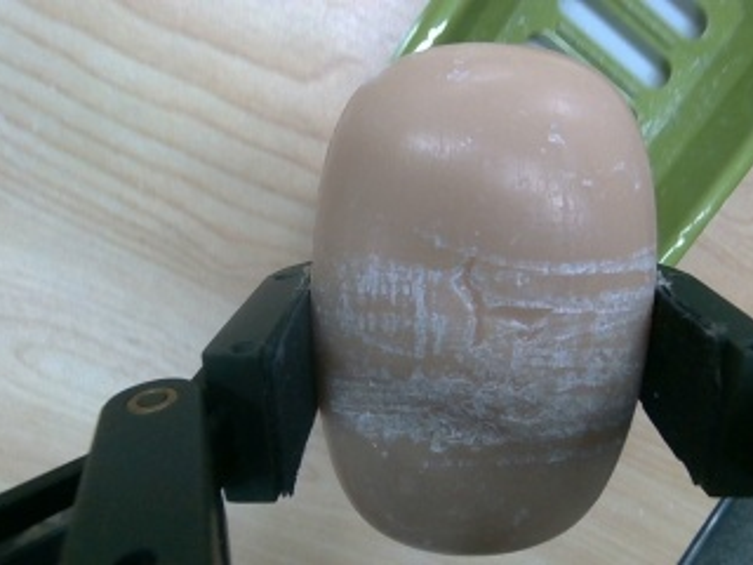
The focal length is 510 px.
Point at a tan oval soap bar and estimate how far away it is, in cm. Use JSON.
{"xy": [483, 267], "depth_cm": 6.9}
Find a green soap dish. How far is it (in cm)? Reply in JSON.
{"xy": [716, 64], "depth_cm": 15.2}
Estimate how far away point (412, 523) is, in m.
0.08
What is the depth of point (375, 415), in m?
0.08
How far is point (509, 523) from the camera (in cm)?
8.0
